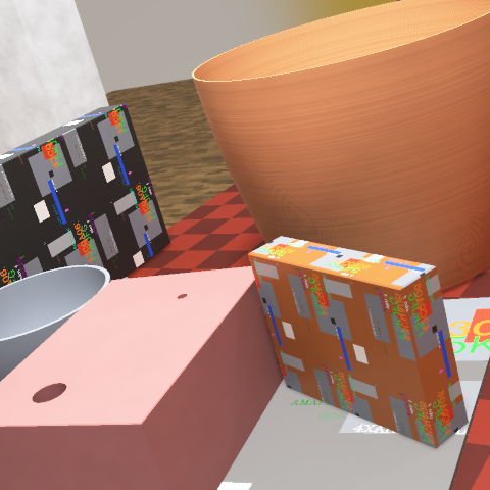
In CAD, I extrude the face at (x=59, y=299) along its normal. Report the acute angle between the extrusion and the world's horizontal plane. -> roughly 5 degrees
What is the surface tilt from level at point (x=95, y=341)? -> roughly 0 degrees
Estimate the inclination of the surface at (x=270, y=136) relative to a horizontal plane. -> roughly 85 degrees
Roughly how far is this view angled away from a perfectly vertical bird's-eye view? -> roughly 70 degrees
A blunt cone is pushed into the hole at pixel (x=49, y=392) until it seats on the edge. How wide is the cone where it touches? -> roughly 1.8 cm
